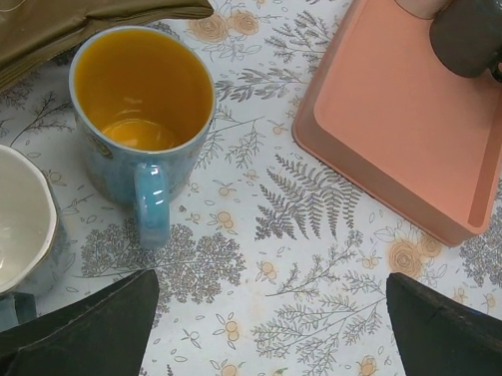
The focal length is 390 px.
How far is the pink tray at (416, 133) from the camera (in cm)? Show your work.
Real size ~ 23.6 cm
Edge pixels: (325, 55), (498, 174)
Apparent size = sqrt((498 - 325)**2 + (174 - 55)**2) = 210 px
Distance from the camera = focal length * real size / apparent size = 390 * 23.6 / 210 = 43.8 cm
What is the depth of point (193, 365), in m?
0.313
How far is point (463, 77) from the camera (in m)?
0.485
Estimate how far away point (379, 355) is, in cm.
37.3
